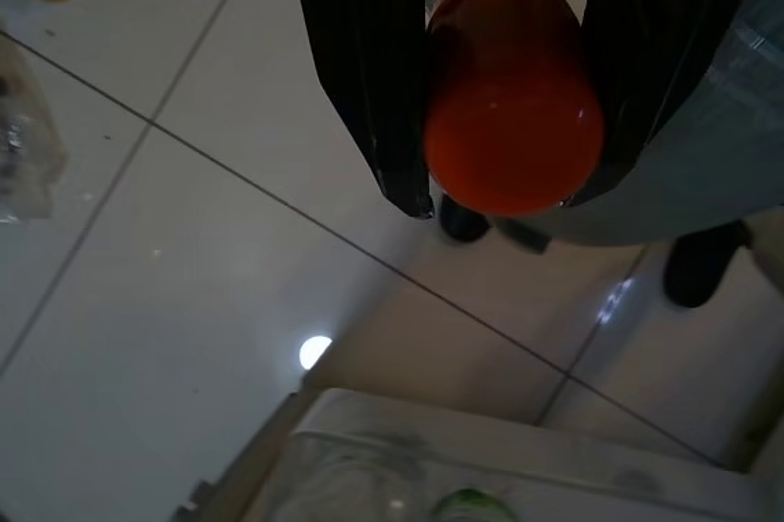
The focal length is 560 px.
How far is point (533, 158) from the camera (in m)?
0.075
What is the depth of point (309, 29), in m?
0.068
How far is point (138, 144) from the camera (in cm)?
59.6
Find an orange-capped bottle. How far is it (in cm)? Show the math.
Location: (514, 134)
Edges: (432, 78), (588, 78)
Apparent span = 588 − 432 = 156 px
Physical span ≈ 2.1 cm
Depth = focal length × physical span ÷ apparent span = 560 × 2.1 ÷ 156 = 7.5 cm
